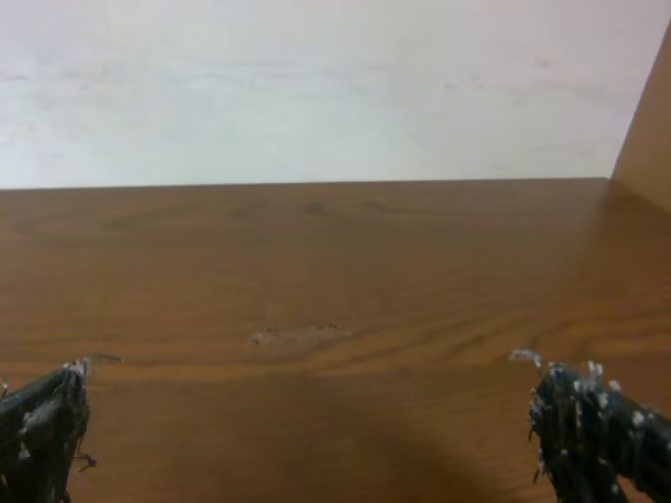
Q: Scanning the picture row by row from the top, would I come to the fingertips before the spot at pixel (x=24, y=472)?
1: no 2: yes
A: 2
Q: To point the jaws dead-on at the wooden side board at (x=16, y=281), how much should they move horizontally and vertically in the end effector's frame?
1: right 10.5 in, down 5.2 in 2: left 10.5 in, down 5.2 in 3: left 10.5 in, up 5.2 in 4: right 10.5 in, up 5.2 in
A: 2
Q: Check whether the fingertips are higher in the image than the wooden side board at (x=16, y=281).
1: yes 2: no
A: 2
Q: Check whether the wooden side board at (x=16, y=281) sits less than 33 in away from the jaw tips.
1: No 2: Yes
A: 2
